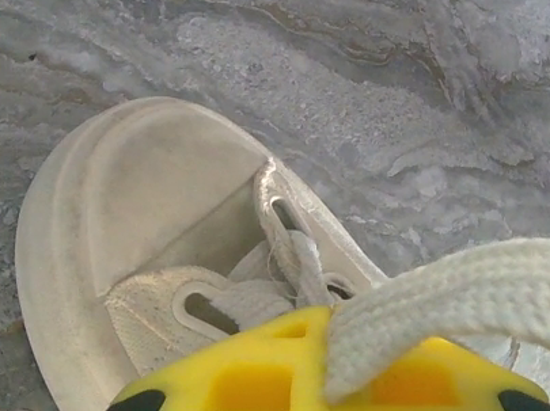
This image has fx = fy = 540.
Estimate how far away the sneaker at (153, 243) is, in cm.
16.5
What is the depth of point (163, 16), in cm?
25.3
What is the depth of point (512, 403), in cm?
6.0
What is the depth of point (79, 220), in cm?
14.6
